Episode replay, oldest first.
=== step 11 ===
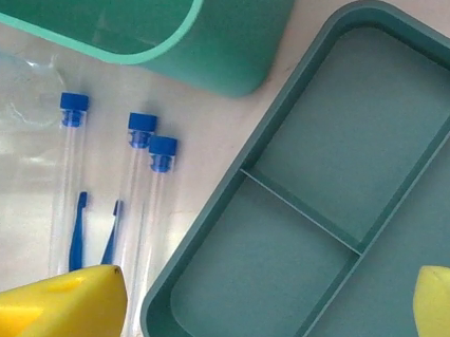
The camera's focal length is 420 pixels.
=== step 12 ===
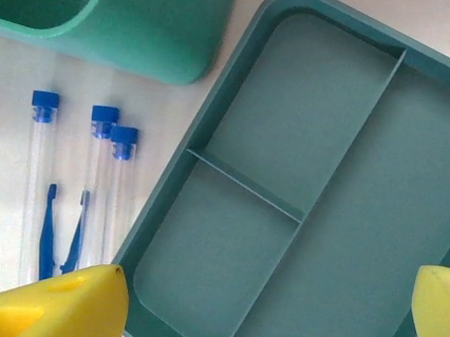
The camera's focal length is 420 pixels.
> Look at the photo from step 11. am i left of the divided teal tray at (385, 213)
Yes.
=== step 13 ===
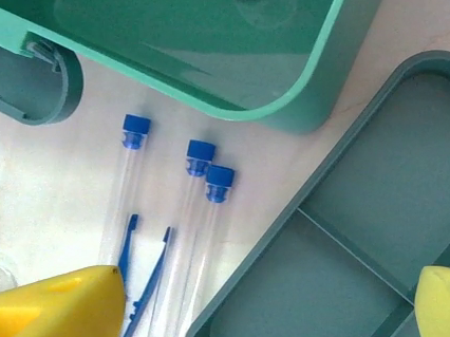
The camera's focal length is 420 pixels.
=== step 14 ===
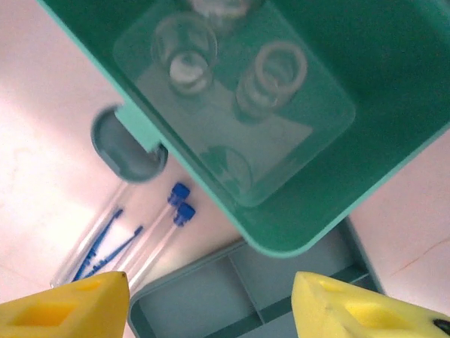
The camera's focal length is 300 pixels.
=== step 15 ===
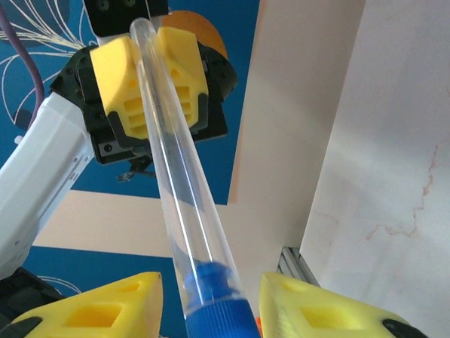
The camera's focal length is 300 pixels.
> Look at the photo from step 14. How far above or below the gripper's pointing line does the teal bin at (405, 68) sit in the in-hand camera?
You need 5.1 cm up.
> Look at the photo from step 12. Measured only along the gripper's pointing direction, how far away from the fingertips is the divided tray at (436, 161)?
12.5 cm.
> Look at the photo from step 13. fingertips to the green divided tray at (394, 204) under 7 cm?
No.
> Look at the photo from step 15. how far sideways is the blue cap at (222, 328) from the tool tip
Probably 0.2 cm right.
